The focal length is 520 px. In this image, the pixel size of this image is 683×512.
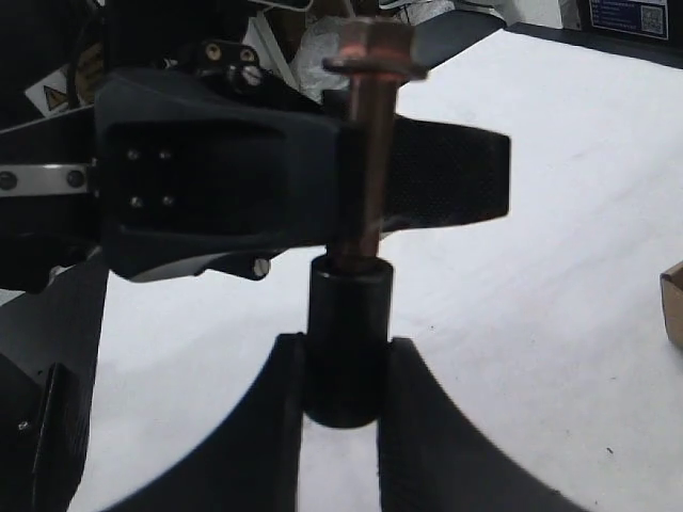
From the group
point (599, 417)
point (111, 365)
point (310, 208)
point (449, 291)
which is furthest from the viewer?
point (111, 365)

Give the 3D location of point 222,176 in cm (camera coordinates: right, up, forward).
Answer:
(-2.5, 1.2, 10.6)

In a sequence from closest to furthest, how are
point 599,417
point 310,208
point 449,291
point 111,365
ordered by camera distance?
point 310,208, point 599,417, point 449,291, point 111,365

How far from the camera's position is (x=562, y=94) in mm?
523

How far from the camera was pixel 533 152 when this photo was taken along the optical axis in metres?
0.468

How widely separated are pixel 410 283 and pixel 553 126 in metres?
0.216

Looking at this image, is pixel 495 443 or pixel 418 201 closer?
pixel 418 201

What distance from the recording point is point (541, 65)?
58.9 cm

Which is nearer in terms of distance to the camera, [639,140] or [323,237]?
[323,237]

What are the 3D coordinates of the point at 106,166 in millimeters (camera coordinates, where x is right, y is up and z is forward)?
(-52, 14, 113)

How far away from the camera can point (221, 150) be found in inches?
4.11

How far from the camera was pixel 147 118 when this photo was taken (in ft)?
0.340

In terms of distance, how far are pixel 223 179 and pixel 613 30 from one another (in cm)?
63.5

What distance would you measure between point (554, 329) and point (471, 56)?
18.88 inches

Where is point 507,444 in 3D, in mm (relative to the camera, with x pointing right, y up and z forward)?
(84, -111, 275)

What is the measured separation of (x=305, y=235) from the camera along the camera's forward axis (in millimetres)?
99

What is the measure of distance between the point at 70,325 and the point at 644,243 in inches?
22.04

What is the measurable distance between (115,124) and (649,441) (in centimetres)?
26.4

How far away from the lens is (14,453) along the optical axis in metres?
0.427

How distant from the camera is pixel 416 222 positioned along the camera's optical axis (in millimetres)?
108

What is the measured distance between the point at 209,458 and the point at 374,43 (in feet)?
0.228

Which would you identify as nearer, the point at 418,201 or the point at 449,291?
the point at 418,201

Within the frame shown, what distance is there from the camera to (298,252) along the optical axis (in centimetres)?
50.1
